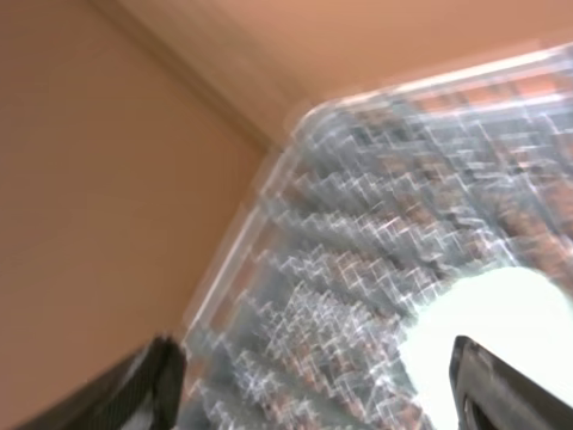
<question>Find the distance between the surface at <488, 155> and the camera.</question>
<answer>approx. 0.366 meters</answer>
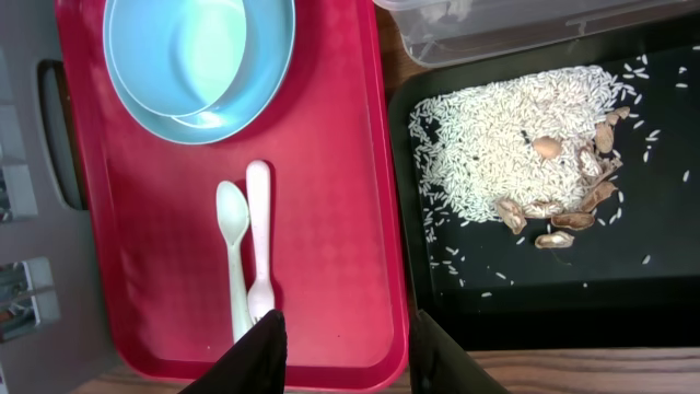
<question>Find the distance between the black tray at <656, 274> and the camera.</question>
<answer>approx. 0.236 meters</answer>
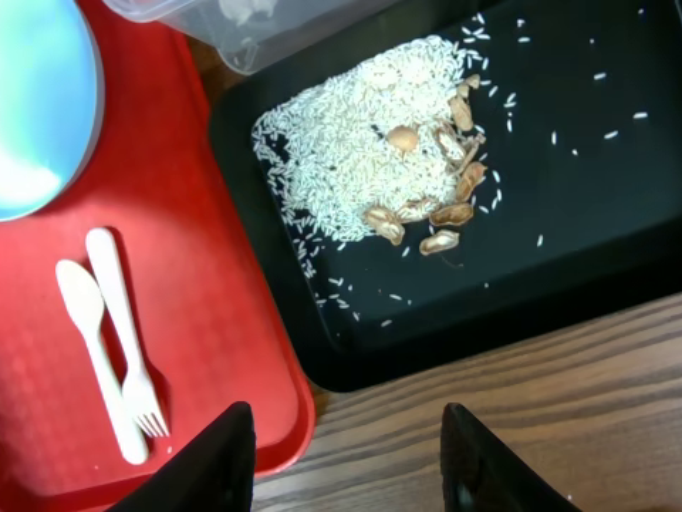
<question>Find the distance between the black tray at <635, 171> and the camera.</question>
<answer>approx. 0.253 meters</answer>
